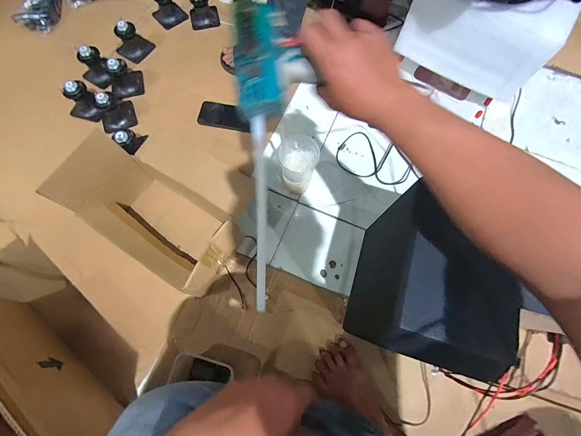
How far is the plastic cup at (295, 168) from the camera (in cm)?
68.9
